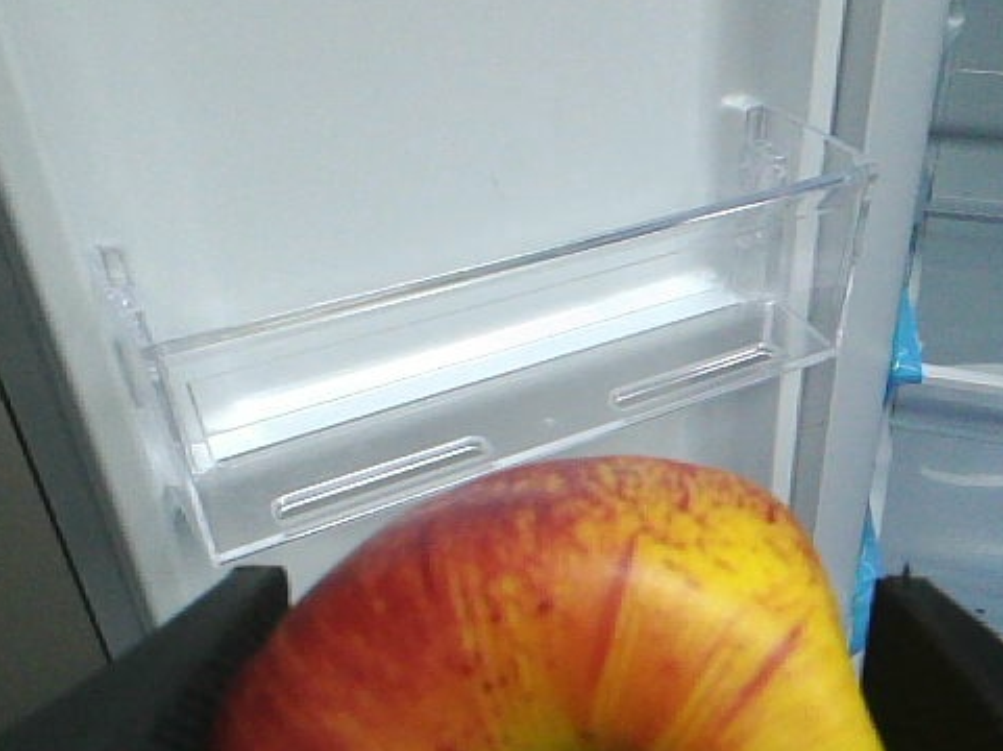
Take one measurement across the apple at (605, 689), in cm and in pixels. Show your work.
Actual size ≈ 5.5 cm
Opposite edges: (238, 689), (860, 689)
Size in pixels = 860 − 238 = 622 px
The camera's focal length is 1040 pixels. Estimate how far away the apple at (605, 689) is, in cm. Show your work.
Depth = focal length × actual size / size in pixels = 1040 × 5.5 / 622 = 9.2 cm
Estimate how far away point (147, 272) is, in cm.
34.2
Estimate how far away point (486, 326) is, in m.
0.427
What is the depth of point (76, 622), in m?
0.415
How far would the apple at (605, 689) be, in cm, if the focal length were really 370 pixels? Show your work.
Depth = focal length × actual size / size in pixels = 370 × 5.5 / 622 = 3.3 cm
